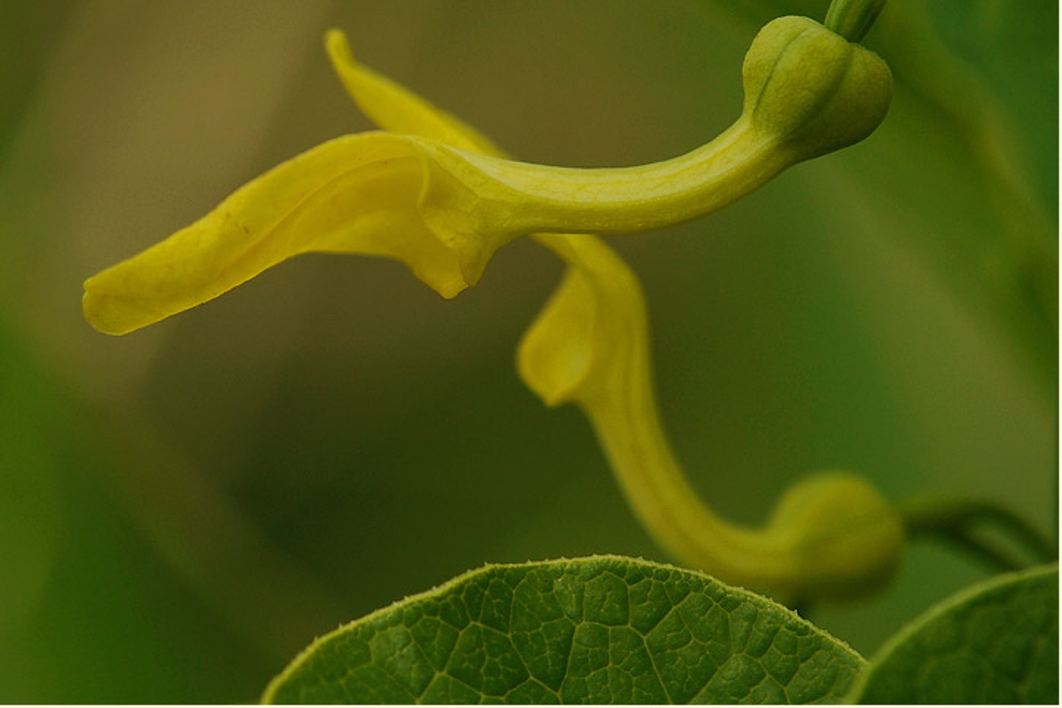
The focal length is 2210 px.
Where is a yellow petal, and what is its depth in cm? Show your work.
Position in the image: (311, 220)
Edge pixels: (84, 284), (499, 205)
Size in the image = √((499 - 84)² + (284 - 205)²) = 422 px
Real size ≈ 1.5 cm
Depth = focal length · real size / size in the image = 2210 · 1.5 / 422 = 7.9 cm
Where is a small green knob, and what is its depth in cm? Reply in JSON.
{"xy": [814, 87], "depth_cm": 7.9}
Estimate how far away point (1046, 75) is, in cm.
7.4
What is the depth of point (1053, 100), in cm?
7.3
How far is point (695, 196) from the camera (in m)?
0.08
